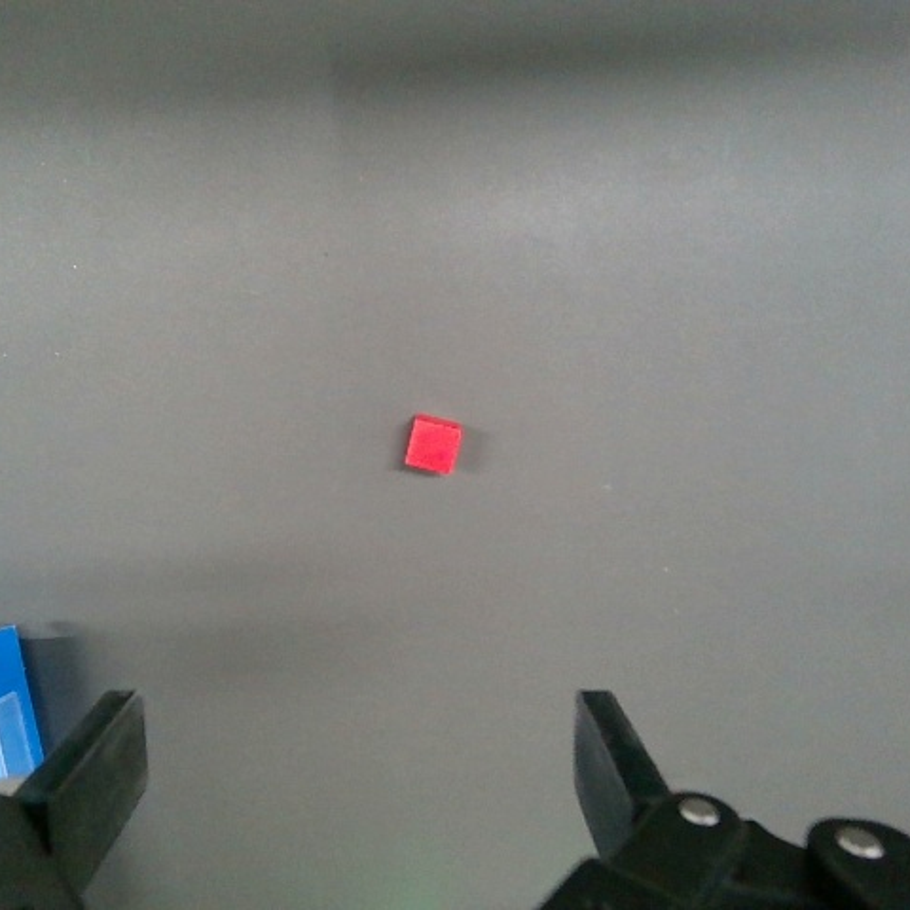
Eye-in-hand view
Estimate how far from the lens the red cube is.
I'd say 58 centimeters.
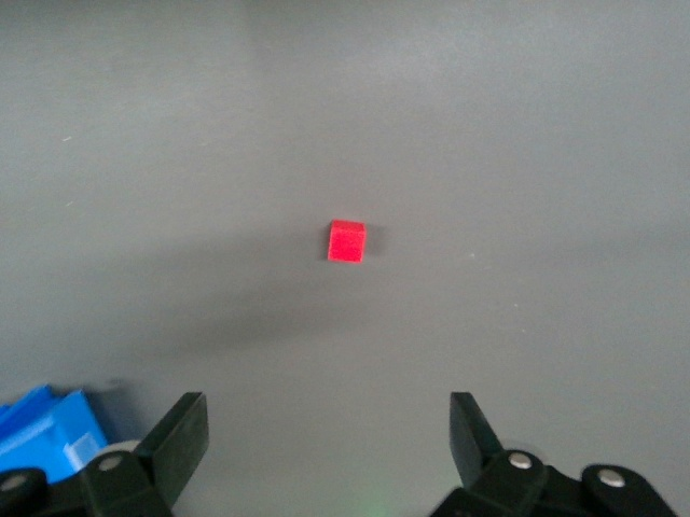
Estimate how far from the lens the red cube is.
I'd say 44 centimeters.
